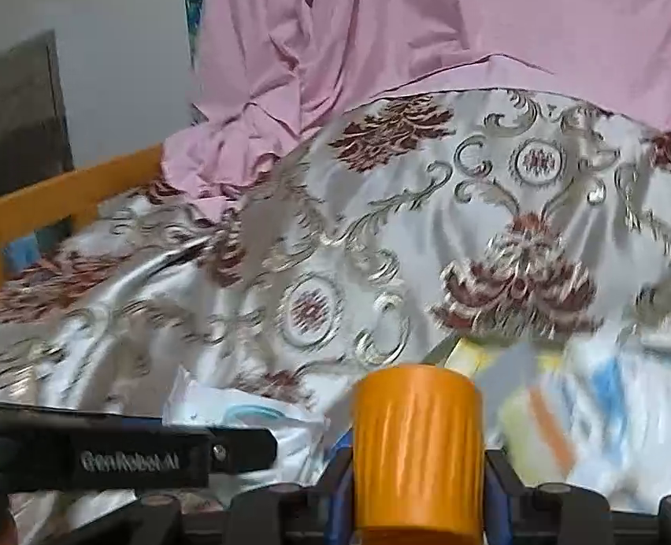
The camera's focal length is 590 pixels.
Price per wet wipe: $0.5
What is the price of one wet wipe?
One wet wipe costs $0.5.

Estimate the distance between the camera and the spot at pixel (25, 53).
1.49 m

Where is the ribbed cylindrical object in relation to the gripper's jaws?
It is between the jaws of the gripper.

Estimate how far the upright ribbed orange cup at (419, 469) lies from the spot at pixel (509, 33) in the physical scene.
0.93 m

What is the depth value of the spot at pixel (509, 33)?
0.89 m

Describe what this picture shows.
A black gripper holds a ribbed orange cylinder in front of a bed covered in shiny, floral-patterned fabric, with pink cloth draped at the top and some packets lying nearby.

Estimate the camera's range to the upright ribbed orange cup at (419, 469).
0.11 m

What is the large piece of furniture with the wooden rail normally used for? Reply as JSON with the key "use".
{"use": "sleeping or resting"}

